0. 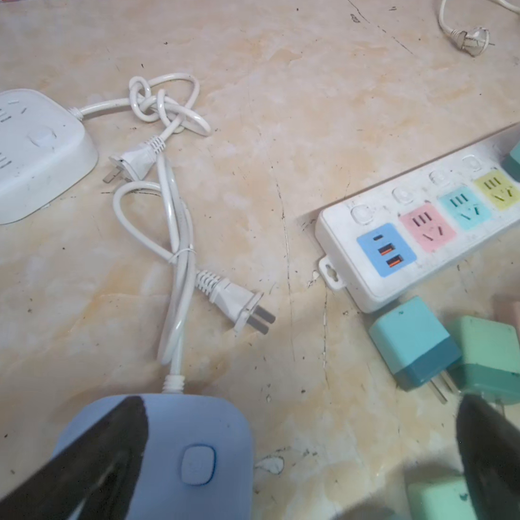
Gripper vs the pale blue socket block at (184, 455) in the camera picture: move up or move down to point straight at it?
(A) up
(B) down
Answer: B
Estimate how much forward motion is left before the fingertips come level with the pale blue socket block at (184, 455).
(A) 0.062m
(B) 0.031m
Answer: B
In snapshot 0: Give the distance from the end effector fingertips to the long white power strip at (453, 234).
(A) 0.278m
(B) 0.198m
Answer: B
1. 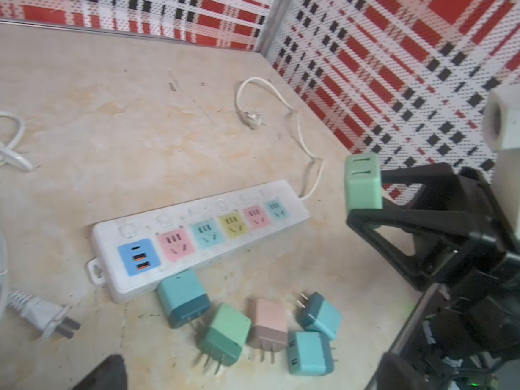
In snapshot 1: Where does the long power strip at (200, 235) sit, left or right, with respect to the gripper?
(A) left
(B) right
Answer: A
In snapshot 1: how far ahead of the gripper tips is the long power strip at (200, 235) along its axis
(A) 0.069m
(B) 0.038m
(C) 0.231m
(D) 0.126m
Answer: C
